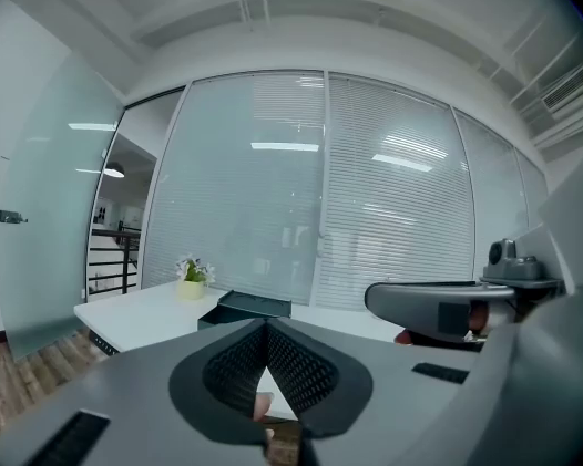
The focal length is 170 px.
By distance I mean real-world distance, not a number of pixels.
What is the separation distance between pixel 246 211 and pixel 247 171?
256mm

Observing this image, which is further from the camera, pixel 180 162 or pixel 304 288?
pixel 180 162

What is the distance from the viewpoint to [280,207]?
0.918 metres

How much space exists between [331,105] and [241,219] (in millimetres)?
986

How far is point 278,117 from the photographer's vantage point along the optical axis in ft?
3.214

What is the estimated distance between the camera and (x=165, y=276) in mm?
895

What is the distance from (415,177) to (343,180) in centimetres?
49.3

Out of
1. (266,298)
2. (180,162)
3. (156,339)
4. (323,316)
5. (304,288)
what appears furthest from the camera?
(180,162)

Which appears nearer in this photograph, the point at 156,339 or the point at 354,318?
the point at 156,339

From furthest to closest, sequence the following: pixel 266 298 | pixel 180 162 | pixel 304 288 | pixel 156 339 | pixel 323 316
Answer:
pixel 180 162, pixel 304 288, pixel 323 316, pixel 266 298, pixel 156 339

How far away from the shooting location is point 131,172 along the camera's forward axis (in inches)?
79.62

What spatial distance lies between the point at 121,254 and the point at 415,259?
334.1 cm

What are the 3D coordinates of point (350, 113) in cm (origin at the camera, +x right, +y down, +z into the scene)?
(41.7, -80.6, 98.0)

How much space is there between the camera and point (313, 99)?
0.992 meters

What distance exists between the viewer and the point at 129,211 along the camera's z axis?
196.5cm

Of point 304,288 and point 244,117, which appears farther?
point 244,117

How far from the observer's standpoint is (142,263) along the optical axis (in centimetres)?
89.6

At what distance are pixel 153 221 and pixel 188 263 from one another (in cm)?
60.4

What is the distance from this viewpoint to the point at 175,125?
1.005m

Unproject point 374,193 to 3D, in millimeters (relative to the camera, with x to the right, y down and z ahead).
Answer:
(479, -229, 920)

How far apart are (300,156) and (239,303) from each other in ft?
2.781

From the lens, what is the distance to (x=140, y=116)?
1.275m

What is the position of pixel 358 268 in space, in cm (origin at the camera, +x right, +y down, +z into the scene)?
(36.5, 19.0, 87.8)
